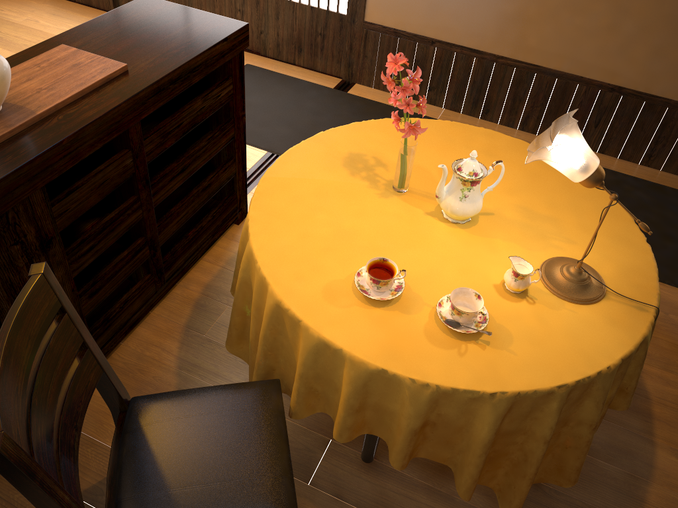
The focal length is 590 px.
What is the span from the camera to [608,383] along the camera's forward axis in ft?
5.06

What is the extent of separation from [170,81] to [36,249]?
0.69 meters

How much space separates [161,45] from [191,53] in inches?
4.8

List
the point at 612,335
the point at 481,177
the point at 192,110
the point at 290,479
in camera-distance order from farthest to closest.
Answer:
the point at 192,110
the point at 481,177
the point at 612,335
the point at 290,479

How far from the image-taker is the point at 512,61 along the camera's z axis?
11.6 feet

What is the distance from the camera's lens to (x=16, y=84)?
5.73 ft

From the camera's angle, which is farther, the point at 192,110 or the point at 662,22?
the point at 662,22

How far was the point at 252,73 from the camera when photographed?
4052 mm

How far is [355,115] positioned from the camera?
3.74 m

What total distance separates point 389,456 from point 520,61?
272 centimetres

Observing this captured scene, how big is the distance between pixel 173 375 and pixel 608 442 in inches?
63.8

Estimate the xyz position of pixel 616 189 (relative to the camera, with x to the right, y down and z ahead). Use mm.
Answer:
(1593, -273, 3366)

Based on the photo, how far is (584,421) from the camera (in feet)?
5.32

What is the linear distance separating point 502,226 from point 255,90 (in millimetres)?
2416

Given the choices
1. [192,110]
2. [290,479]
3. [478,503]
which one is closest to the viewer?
[290,479]

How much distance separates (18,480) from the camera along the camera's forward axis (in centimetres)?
102

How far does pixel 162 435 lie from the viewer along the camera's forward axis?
1500 mm

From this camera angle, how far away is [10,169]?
1.48 m

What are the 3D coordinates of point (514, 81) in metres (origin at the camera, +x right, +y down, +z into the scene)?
(1.08, -0.96, 3.61)

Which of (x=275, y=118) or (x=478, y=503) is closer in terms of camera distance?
(x=478, y=503)

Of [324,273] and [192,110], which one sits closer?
[324,273]

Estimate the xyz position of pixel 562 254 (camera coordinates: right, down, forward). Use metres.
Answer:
(0.70, 0.05, 1.84)

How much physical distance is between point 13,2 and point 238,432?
4.49 m
